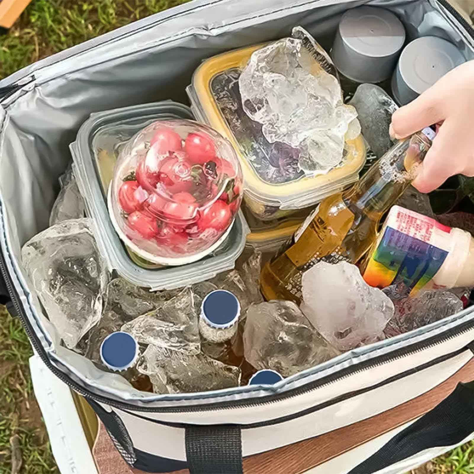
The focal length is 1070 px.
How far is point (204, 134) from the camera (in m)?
0.943
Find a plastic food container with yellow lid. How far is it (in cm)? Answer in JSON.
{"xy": [256, 148], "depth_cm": 97.7}
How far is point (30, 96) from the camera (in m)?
0.932
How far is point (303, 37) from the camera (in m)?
0.994
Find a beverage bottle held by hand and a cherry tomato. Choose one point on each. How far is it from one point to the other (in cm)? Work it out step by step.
Beverage bottle held by hand: at (345, 220), depth ~ 96.0 cm
Cherry tomato: at (174, 207), depth ~ 90.7 cm
Difference across the image ~ 15.1 cm
Depth difference = 96.0 - 90.7 = 5.3 cm
Total distance = sqrt(difference across the image**2 + depth difference**2) = sqrt(15.1**2 + 5.3**2) = 16.0 cm
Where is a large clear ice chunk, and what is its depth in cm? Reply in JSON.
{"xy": [298, 104], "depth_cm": 97.8}
